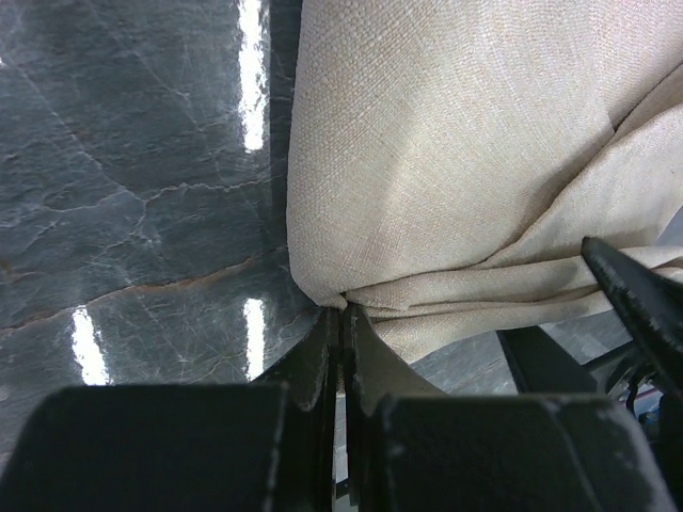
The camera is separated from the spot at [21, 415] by 11.6 centimetres.
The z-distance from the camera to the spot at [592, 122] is 15.4 centimetres.
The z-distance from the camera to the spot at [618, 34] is 13.6 centimetres.
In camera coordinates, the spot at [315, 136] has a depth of 10.4 centimetres.
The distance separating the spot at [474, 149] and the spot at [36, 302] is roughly 12.9 centimetres.
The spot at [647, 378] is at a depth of 46.0 centimetres.
